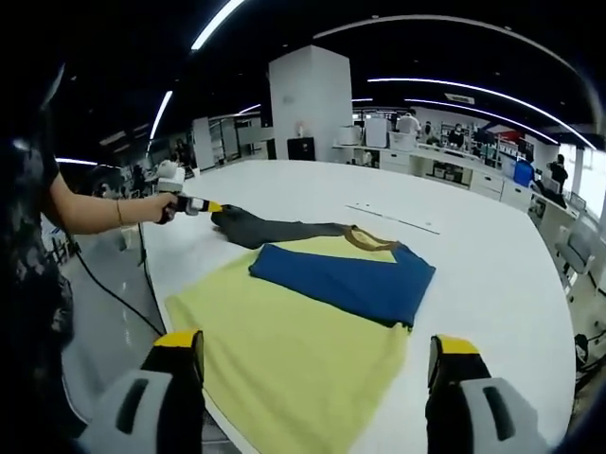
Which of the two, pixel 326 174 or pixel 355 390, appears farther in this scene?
pixel 326 174

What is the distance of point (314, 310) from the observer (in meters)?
0.283

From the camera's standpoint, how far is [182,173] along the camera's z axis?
36.5cm

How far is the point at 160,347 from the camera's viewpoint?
67mm

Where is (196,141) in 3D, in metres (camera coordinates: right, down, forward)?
(-3.377, -2.971, 4.526)

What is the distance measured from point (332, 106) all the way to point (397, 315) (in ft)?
10.503

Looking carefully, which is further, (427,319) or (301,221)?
(301,221)

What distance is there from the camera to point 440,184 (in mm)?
832

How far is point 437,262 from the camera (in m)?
0.353

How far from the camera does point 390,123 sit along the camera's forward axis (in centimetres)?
207.0

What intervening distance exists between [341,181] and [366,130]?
5.874 feet

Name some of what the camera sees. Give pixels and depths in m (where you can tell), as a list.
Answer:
- large white table [492, 255]
- pale yellow rectangular cloth template [284, 350]: 0.228 m

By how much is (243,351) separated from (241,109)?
6490 mm

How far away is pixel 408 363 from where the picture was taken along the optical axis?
194 mm

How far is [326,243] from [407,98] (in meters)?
6.753

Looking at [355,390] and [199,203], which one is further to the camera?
[199,203]

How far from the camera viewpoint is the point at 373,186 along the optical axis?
0.790m

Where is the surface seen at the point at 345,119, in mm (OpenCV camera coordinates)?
(525, -2041, 2806)
